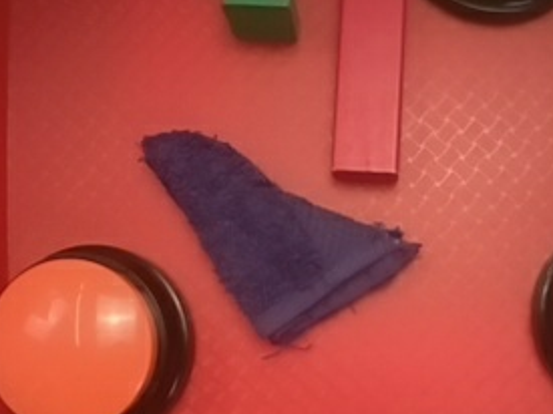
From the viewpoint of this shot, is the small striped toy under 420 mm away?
I'd need a view that shows the small striped toy, and this one doesn't.
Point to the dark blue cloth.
(266, 234)
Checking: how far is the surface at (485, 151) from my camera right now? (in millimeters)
293 mm
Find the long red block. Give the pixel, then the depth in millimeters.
(369, 79), 294 mm
